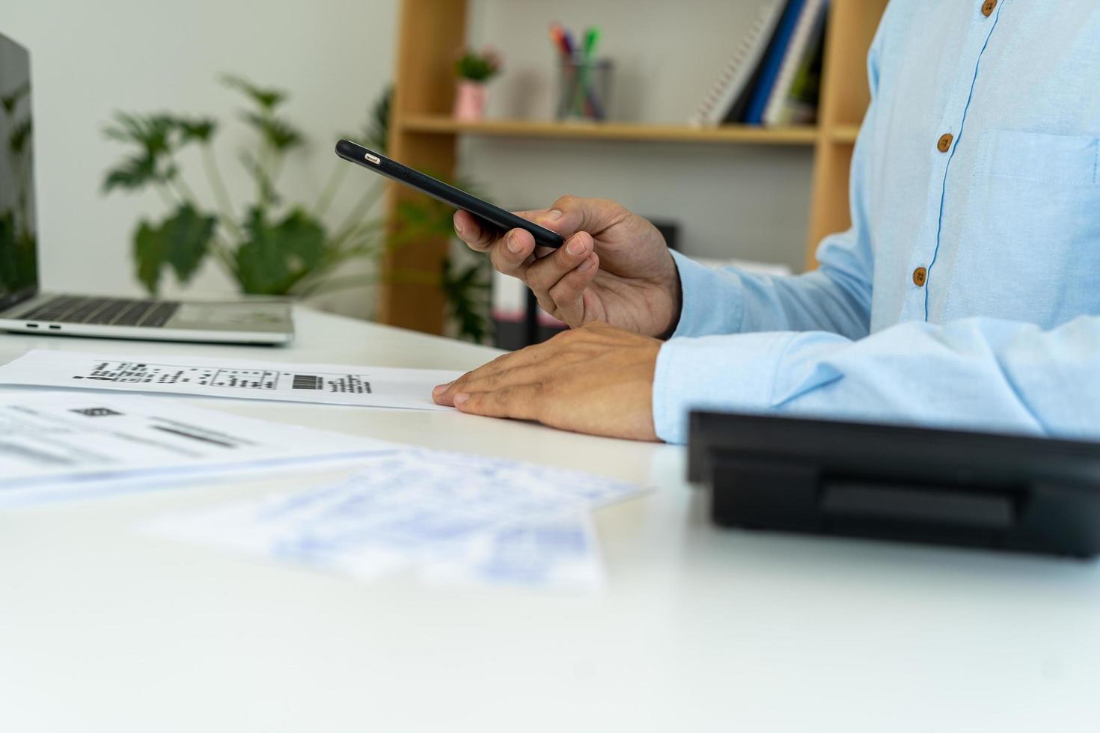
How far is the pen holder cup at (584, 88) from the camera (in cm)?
266.0
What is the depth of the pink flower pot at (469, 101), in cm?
280.1
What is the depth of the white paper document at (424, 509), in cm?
39.9
